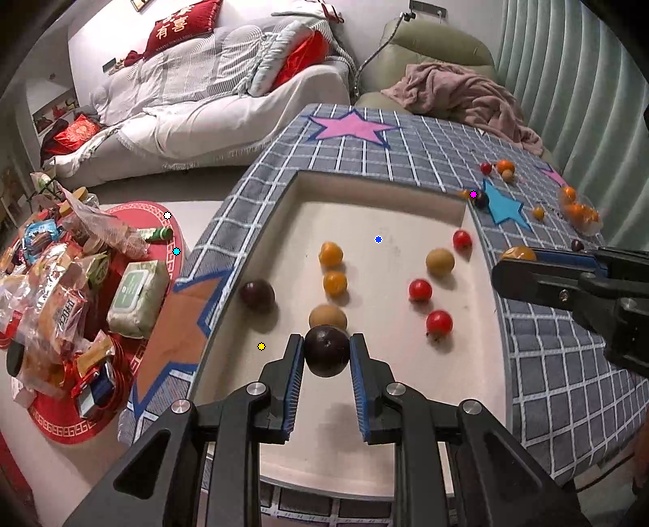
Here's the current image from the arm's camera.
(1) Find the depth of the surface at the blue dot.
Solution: 25.2cm from the camera.
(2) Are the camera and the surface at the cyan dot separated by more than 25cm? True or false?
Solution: True.
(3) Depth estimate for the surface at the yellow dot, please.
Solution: Looks like 18.4cm.
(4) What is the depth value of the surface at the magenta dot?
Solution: About 30.1cm.
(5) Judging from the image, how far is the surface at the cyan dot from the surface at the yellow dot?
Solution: ~44.9cm
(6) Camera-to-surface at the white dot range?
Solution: It's about 58.6cm away.
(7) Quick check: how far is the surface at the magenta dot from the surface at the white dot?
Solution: Just about 72.1cm.
